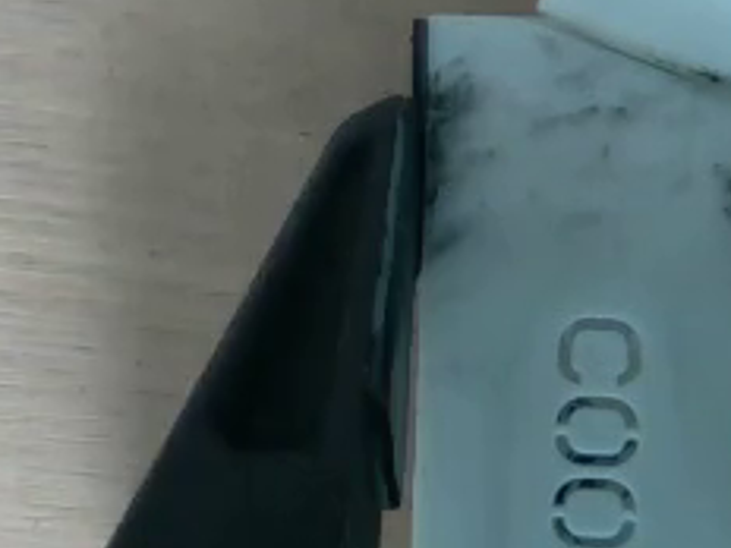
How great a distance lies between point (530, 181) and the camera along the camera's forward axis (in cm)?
11.6

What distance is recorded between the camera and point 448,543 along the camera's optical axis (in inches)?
4.72

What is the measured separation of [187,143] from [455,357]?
0.046 metres

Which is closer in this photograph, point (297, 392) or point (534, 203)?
point (297, 392)

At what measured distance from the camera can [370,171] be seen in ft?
0.348

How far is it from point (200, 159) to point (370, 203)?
41 millimetres

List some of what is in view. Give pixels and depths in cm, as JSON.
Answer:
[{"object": "knife", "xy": [606, 360], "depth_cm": 11.5}]

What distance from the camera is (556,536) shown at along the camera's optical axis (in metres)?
0.117

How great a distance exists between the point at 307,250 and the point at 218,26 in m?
0.051

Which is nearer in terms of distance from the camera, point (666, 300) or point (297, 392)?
point (297, 392)

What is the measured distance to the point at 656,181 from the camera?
0.114 meters

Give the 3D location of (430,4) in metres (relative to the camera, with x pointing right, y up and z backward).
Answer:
(0.009, 0.035, -0.133)

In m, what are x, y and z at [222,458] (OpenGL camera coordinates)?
(-0.010, -0.014, -0.081)

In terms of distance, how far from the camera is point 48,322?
138 mm

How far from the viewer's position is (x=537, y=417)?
0.116 m

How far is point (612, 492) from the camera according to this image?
11.6cm

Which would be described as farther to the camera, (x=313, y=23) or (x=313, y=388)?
(x=313, y=23)
